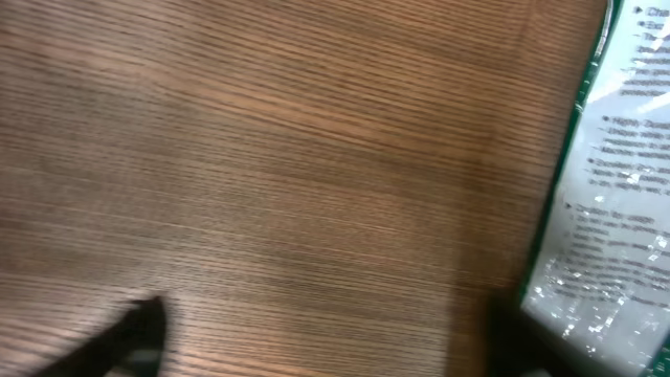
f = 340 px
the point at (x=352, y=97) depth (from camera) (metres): 0.157
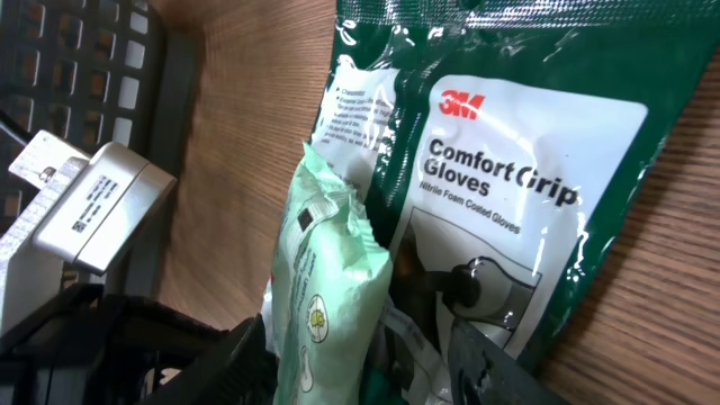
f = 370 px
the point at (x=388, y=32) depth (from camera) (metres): 0.148
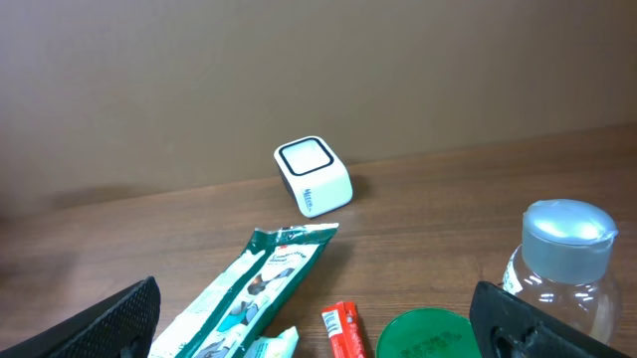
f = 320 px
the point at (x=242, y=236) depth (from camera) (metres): 0.488
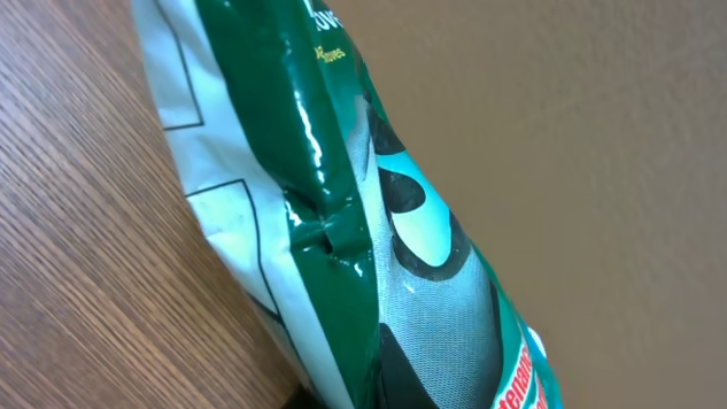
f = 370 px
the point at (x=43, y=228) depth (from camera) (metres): 0.153
